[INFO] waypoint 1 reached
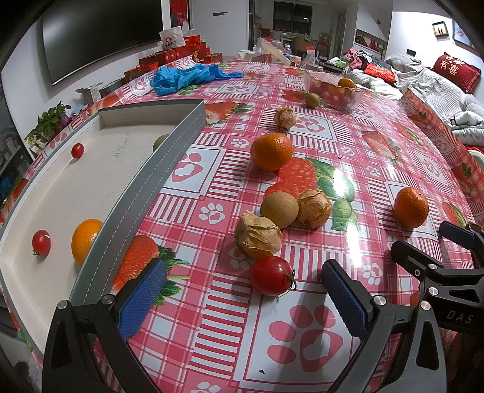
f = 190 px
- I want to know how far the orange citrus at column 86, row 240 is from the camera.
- The orange citrus at column 86, row 240 sits about 8.6 cm away.
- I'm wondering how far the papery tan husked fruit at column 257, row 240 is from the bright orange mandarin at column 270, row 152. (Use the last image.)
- Looks like 7.7 cm.
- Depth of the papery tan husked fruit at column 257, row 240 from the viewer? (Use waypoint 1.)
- 10.1 cm.
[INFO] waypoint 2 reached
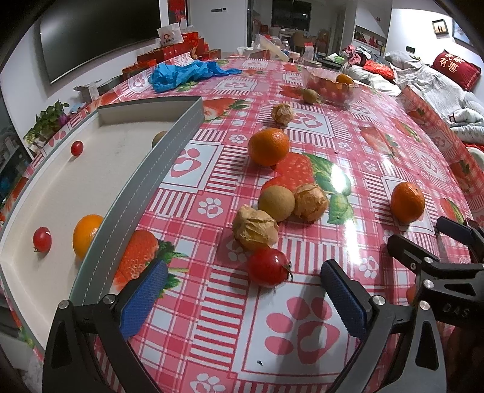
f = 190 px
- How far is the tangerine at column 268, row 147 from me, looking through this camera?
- Roughly 14.6 cm.
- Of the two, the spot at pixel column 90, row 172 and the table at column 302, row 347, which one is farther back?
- Farther: the spot at pixel column 90, row 172
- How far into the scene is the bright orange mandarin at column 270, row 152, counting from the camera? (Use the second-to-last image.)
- 14.4 cm from the camera.
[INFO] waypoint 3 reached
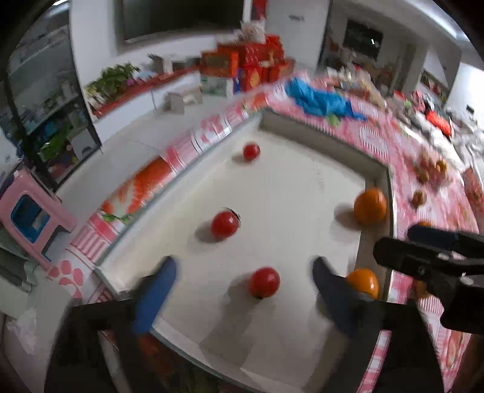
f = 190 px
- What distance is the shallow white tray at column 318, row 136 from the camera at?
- 24.1 cm or so.
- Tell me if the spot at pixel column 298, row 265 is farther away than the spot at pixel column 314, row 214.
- No
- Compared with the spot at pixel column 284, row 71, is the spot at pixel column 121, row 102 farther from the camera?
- No
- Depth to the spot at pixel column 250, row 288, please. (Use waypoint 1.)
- Maybe 10.6 cm.
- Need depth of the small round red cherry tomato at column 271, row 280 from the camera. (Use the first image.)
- Somewhere near 9.2 cm.
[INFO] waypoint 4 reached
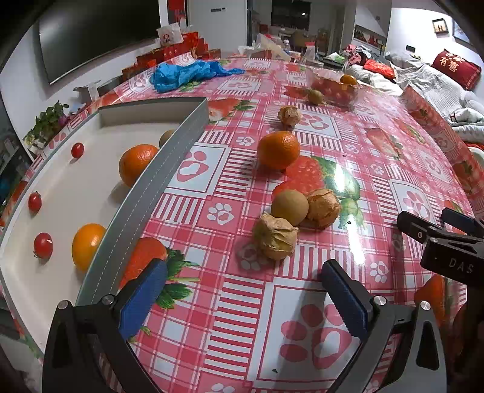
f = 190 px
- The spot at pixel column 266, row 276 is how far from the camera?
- Its depth is about 11.1 cm.
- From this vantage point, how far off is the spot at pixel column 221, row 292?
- 10.5 cm from the camera.
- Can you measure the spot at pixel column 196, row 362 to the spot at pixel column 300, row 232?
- Around 11.1 cm.
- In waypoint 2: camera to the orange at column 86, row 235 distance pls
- Looks like 8.8 cm.
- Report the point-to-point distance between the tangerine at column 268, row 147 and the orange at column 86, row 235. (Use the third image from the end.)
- 15.1 cm or so.
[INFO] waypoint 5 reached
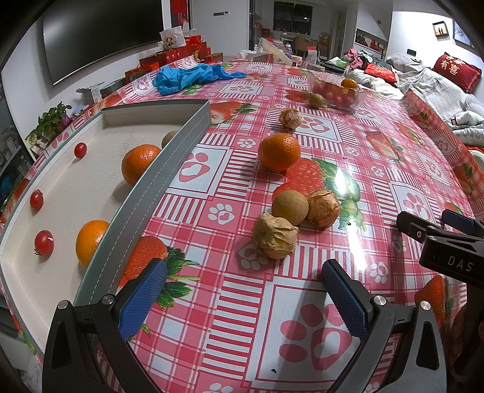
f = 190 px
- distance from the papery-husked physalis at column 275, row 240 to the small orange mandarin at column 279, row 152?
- The distance is about 7.6 cm.
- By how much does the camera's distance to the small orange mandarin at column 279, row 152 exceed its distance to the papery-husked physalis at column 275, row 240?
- Just about 4.2 cm.
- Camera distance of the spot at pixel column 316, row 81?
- The depth is 25.8 cm.
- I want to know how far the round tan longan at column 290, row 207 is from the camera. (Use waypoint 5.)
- 11.7 cm.
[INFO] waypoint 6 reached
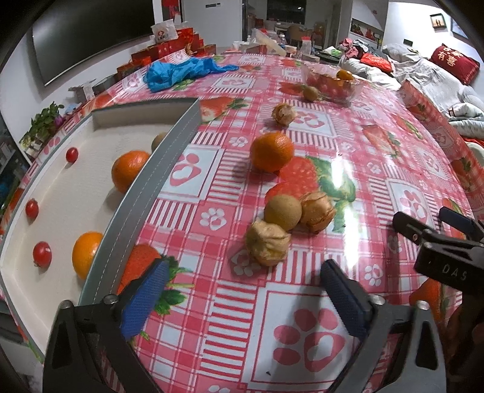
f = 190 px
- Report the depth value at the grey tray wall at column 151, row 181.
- 13.2 cm or so.
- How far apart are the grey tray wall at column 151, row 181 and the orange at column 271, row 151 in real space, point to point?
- 9.7 cm
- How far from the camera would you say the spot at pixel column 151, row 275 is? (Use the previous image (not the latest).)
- 8.8 cm.
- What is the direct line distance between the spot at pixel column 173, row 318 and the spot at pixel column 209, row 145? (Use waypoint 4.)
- Looks like 16.3 cm.
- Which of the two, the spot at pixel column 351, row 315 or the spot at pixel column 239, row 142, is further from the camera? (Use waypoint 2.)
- The spot at pixel column 239, row 142 sits farther back.
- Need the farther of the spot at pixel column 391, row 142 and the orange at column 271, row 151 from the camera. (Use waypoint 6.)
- The spot at pixel column 391, row 142, by depth.
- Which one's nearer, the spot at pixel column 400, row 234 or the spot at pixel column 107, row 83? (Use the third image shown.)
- The spot at pixel column 400, row 234 is the nearer one.
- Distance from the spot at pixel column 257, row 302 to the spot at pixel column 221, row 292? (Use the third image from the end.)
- Roughly 2.3 cm in a straight line.
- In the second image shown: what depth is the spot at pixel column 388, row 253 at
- About 11.7 cm.
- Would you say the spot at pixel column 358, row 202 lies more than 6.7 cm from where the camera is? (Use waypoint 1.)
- Yes
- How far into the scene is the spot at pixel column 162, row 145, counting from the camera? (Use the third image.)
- 109.7 cm.
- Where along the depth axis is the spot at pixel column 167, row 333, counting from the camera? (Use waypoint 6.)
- The spot at pixel column 167, row 333 sits about 9.0 cm away.
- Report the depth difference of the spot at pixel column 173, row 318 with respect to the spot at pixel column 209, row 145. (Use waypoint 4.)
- Estimated -9.4 cm.
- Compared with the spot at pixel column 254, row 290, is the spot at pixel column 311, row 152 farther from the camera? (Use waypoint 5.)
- Yes
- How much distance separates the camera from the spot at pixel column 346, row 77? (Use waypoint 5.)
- 167.7 cm from the camera.
